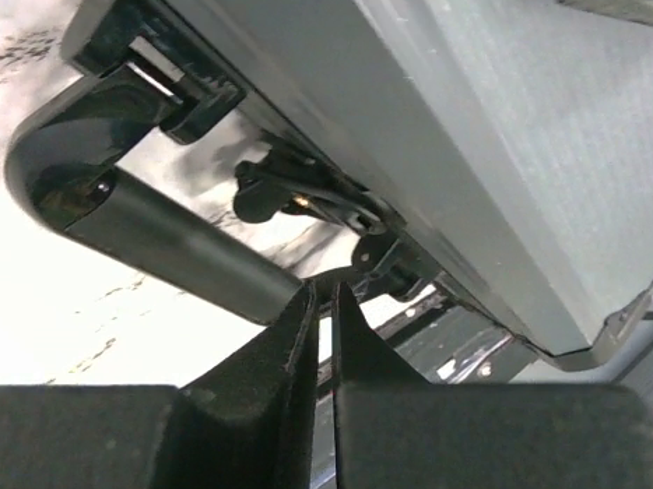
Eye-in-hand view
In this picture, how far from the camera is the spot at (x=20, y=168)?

about 132 millimetres

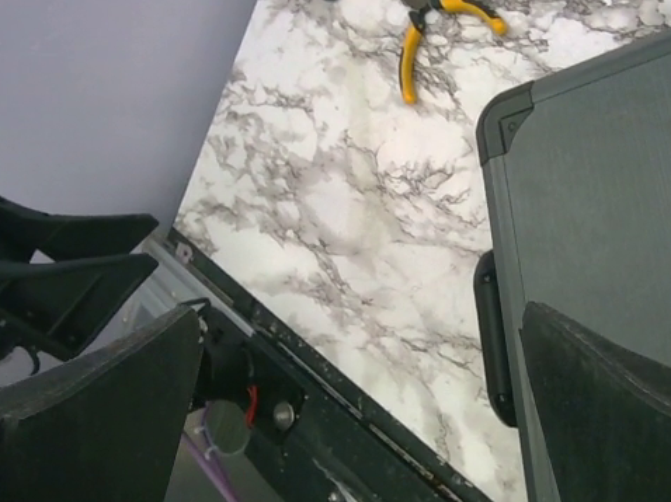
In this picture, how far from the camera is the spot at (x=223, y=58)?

about 781 millimetres

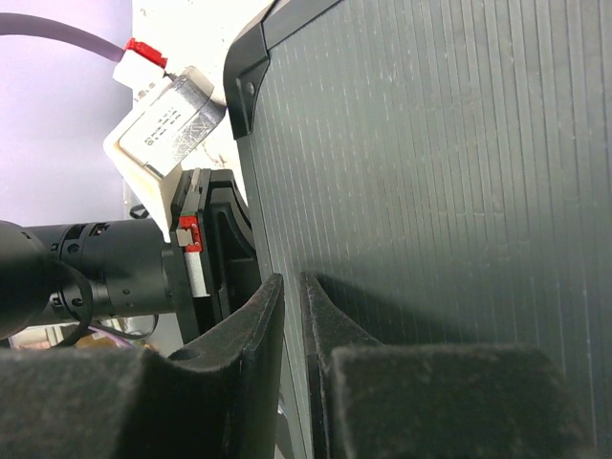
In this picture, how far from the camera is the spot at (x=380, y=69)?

about 99 millimetres

